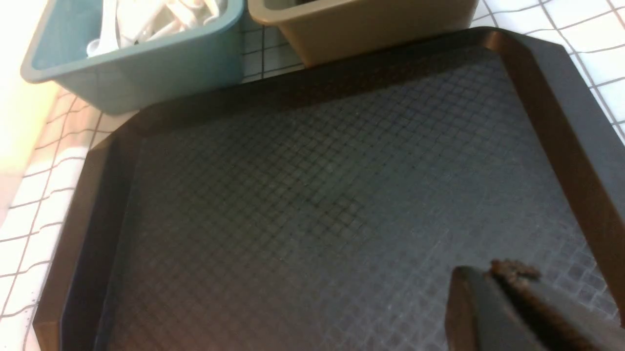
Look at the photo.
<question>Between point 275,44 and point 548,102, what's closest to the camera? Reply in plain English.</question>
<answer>From the camera's viewpoint, the closer of point 275,44 and point 548,102 is point 548,102.</answer>
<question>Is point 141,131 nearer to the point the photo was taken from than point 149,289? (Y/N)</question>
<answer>N</answer>
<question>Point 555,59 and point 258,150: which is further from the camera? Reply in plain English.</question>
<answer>From the camera's viewpoint, the farther of point 555,59 and point 258,150 is point 258,150.</answer>
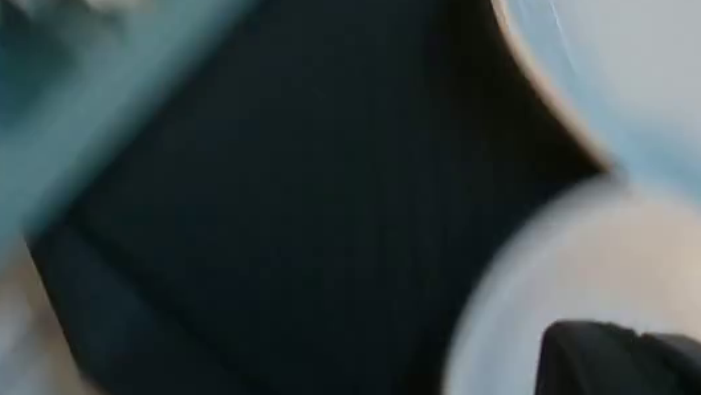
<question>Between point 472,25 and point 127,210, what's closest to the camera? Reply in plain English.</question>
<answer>From the camera's viewpoint, the closer of point 472,25 and point 127,210 is point 127,210.</answer>
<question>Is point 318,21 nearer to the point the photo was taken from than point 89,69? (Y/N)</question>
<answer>N</answer>
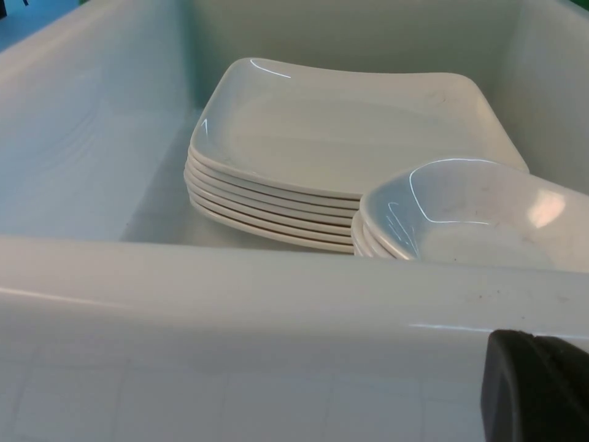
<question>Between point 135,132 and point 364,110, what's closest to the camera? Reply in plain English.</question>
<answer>From the camera's viewpoint, the closer of point 135,132 and point 364,110 is point 135,132.</answer>
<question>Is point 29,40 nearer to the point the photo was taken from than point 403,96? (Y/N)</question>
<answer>Y</answer>
